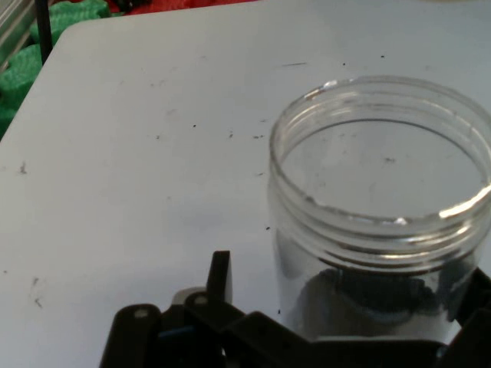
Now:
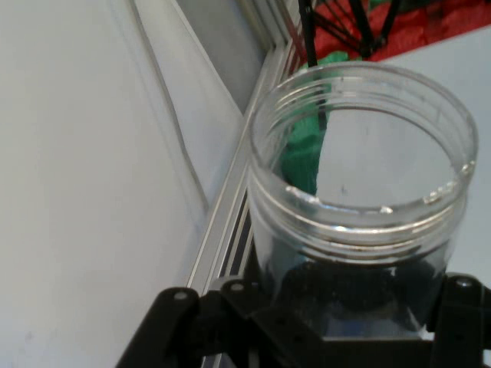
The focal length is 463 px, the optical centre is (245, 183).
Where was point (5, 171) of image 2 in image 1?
out of view
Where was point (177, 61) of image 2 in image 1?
out of view
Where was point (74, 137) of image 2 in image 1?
out of view
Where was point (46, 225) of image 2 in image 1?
out of view
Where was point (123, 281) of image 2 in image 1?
out of view
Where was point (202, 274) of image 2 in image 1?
out of view
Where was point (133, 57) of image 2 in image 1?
out of view
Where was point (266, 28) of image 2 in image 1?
out of view
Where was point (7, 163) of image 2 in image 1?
out of view
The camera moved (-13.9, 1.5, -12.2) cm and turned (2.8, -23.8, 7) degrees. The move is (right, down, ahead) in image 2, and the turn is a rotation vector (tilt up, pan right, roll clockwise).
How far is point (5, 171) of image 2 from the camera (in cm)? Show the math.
Same point in image 1: out of view, so can't triangulate
Depth by eye: about 47.8 cm
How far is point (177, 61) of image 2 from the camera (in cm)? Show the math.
Same point in image 1: out of view, so can't triangulate
Depth by eye: about 79.5 cm
